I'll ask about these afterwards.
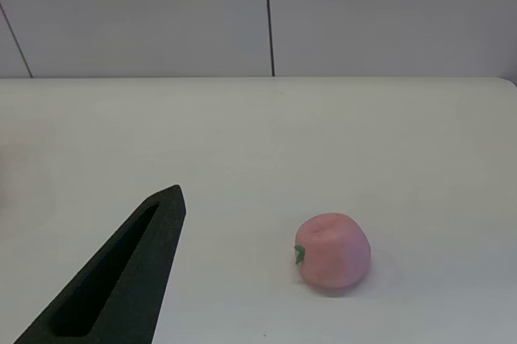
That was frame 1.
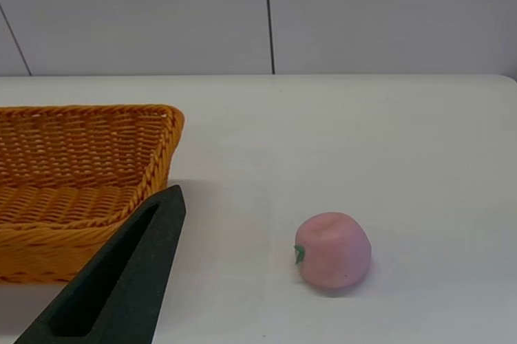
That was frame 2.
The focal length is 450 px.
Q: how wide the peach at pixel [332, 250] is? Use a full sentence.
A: The physical width of the peach at pixel [332, 250] comes out to 2.3 inches.
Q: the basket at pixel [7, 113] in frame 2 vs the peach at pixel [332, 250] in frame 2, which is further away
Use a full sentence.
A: Ranking the basket at pixel [7, 113] in frame 2 and the peach at pixel [332, 250] in frame 2 by depth, the farther comes out as the basket.
